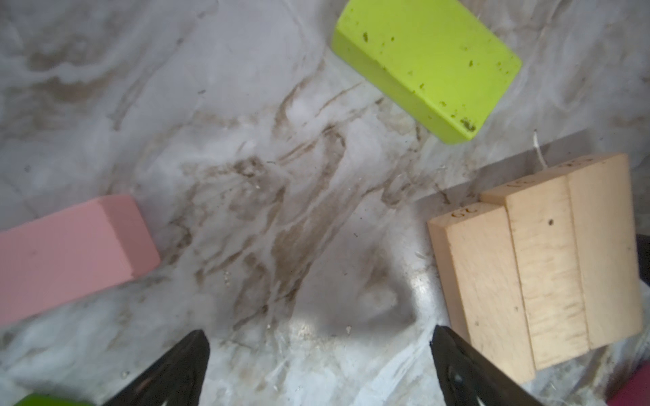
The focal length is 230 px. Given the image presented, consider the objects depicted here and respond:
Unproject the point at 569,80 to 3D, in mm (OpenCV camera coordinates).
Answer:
(103, -52, 96)

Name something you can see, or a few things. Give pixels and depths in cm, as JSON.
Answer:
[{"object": "pink block", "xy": [70, 253], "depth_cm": 8.0}]

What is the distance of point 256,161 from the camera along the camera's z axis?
0.307 ft

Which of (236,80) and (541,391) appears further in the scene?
(541,391)

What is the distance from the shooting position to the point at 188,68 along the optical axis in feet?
0.29

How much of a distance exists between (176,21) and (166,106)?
29mm

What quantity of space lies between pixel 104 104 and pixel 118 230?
0.151 feet

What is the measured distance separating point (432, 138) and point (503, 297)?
0.221 feet

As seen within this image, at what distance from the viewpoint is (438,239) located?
9.5 cm

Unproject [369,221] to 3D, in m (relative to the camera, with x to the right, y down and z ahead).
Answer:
(0.021, 0.003, 0.100)

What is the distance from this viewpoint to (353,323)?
10.6cm

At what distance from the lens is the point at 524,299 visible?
0.307 ft

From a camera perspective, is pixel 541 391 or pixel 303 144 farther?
pixel 541 391

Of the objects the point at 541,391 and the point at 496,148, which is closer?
the point at 496,148

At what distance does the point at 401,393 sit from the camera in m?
0.11

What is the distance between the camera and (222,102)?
90 mm

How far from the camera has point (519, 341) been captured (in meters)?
0.10

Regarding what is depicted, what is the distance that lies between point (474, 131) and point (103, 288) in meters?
0.14
